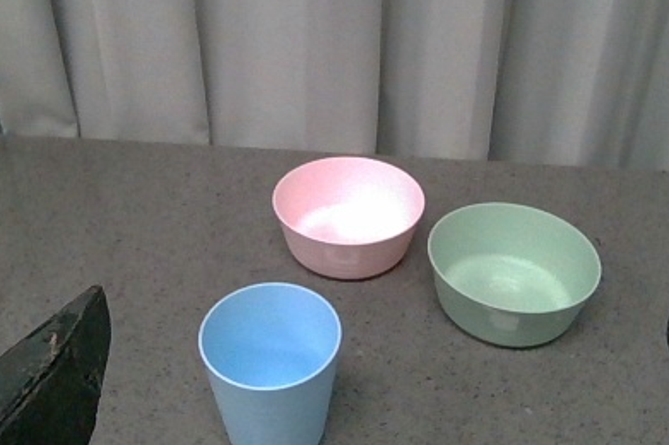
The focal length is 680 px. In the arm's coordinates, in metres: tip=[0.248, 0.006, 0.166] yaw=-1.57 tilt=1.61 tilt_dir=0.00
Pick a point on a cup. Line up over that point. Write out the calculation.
Cup: pixel (271, 339)
Spot straight below the gripper: below the picture
Gap right in the picture ≈ -0.044 m
Gap up in the picture ≈ 0.233 m
Picture right, in the arm's axes = (cos(yaw), sin(yaw)) = (cos(-1.57), sin(-1.57)) = (0.001, -1.000)
Picture up, in the arm's axes = (-sin(yaw), cos(yaw)) = (1.000, 0.001)
Move = gap right · picture right + gap up · picture up = -0.044 · (0.001, -1.000) + 0.233 · (1.000, 0.001) = (0.233, 0.044) m
New position = tip + move = (0.248, 0.006) + (0.233, 0.044) = (0.481, 0.050) m
Distance to move = √(0.233² + 0.044²) = 0.237 m
Lined up to begin with (within 0.02 m)? 0.237 ≥ 0.02, so no
